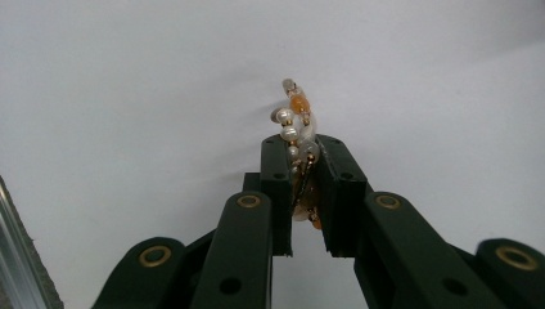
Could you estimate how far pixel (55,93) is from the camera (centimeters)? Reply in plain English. Estimated at 14.2 centimeters.
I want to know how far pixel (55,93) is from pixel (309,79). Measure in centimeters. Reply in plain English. I'd say 13.1 centimeters.
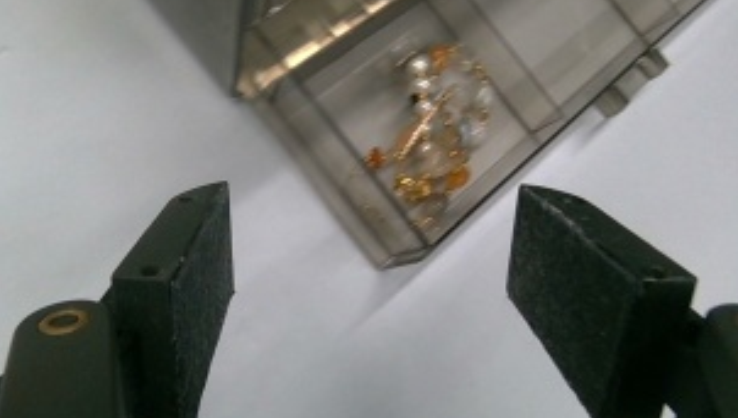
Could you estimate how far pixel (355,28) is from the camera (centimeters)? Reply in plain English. Estimated at 18.7 centimeters.
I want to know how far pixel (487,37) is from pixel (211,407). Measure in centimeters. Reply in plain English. I'd say 15.9 centimeters.
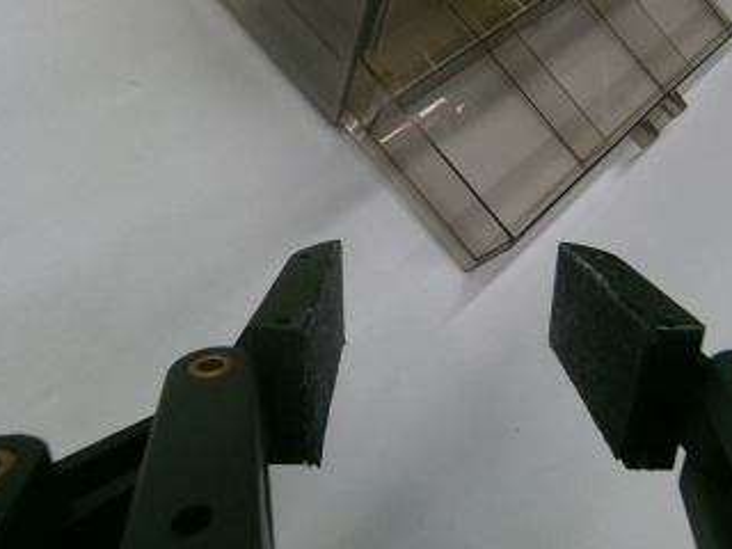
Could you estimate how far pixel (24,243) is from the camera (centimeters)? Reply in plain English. Estimated at 15.9 centimeters.
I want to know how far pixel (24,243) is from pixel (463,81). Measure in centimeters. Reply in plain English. I'd say 16.9 centimeters.
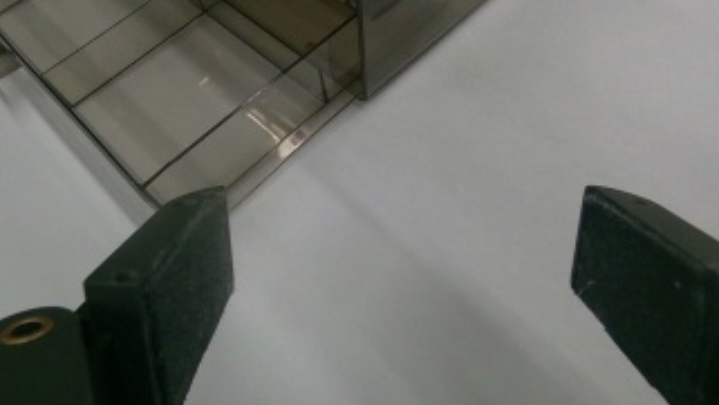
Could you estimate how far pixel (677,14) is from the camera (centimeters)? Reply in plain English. Estimated at 18.7 centimeters.
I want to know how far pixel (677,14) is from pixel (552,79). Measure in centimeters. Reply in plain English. I'd say 6.4 centimeters.
